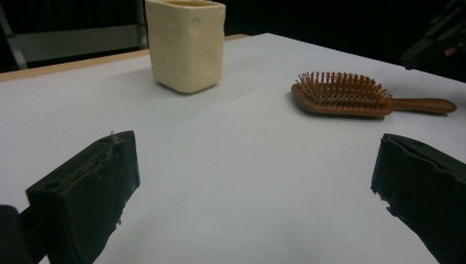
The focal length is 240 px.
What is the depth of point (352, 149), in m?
0.255
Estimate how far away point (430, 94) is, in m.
0.422
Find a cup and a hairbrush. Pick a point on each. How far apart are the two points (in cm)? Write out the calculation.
Cup: pixel (187, 44), depth ~ 28.3 cm
Hairbrush: pixel (340, 95), depth ~ 30.4 cm
Offset across the image ~ 20.0 cm
Depth offset = 30.4 - 28.3 = 2.1 cm
Straight-line distance = sqrt(offset across the image**2 + depth offset**2) = sqrt(20.0**2 + 2.1**2) = 20.1 cm
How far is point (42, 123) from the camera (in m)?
0.240
